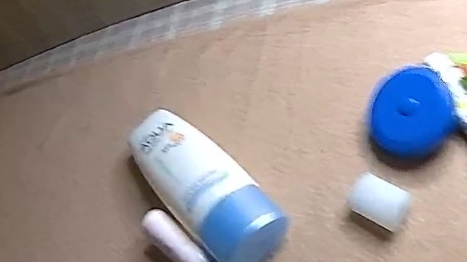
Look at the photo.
Exchanging the small white cap @ (375, 199) with the light-blue cap @ (245, 226), does the light-blue cap @ (245, 226) travel toward the image's right or left side? -> Right.
Which direction would be a mistaken instruction for sliding from the small white cap @ (375, 199) over to the light-blue cap @ (245, 226) in this image, left or right? -> Right.
